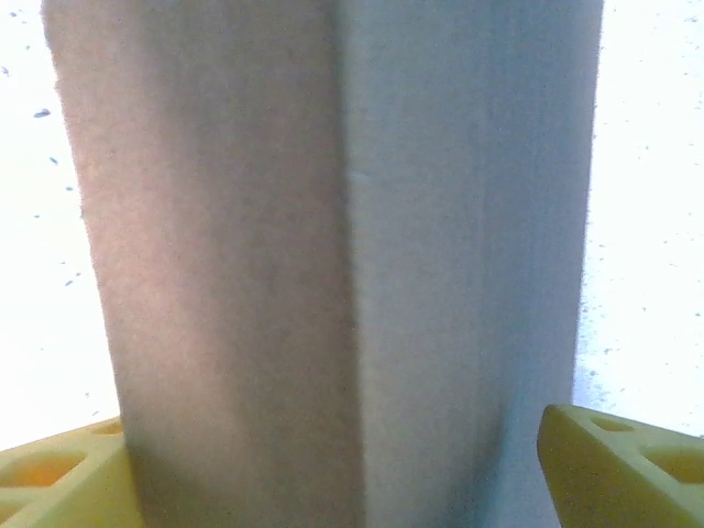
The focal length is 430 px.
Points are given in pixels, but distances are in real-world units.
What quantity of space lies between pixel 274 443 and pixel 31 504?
1.27 inches

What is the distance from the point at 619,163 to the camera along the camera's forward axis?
0.247 metres

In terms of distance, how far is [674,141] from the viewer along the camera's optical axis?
269mm

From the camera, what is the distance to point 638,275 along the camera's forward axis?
0.280 m

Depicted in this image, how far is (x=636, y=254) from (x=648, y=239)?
0.048ft

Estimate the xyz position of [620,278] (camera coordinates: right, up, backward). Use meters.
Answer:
(0.170, -0.007, -0.271)

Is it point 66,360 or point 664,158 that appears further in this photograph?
point 664,158

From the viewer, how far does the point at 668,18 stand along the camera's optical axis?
0.792ft

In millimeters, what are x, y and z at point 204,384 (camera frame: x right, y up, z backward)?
(-22, -17, -63)

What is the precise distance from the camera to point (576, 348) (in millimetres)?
263

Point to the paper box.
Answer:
(331, 220)

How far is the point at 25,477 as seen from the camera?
0.229ft

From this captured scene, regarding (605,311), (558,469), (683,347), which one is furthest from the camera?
(683,347)

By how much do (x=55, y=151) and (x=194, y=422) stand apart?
3.98 inches

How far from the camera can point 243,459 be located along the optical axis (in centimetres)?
6.4

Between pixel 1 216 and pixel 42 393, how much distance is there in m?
0.055

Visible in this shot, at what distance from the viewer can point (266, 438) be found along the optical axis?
0.061 m
